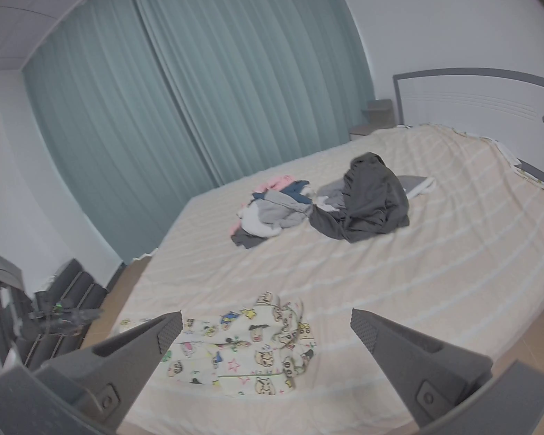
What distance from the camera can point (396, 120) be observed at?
133.1 cm

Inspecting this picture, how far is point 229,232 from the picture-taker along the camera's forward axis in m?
0.78

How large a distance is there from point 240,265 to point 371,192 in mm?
456

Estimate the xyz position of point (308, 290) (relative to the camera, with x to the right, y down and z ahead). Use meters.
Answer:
(0.090, 0.177, 0.414)

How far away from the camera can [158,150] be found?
1.40 metres

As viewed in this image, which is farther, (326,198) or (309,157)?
(309,157)

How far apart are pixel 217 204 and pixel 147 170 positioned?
961 millimetres

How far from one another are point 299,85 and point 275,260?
150.7 cm

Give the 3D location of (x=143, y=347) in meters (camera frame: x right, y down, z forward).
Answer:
(-0.051, 0.052, 0.051)

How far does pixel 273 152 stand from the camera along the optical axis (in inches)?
62.59

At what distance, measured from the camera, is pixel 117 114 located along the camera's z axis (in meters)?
1.14

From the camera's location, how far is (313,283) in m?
0.43

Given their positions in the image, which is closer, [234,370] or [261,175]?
[234,370]

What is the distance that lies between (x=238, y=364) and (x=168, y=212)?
5.796ft

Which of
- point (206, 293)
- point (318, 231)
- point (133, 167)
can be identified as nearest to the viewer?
point (206, 293)

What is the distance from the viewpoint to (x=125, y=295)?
132.1cm

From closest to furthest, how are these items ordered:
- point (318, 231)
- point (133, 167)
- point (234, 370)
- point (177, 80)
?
point (234, 370), point (318, 231), point (177, 80), point (133, 167)

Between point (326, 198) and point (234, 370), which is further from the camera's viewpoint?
point (326, 198)

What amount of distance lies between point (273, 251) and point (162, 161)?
4.862 ft

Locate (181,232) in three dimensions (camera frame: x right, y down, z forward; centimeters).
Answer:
(-52.5, 8.7, 97.0)

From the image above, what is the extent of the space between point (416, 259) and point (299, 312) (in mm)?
312

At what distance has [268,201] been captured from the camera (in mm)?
687

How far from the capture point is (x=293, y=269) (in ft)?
1.61
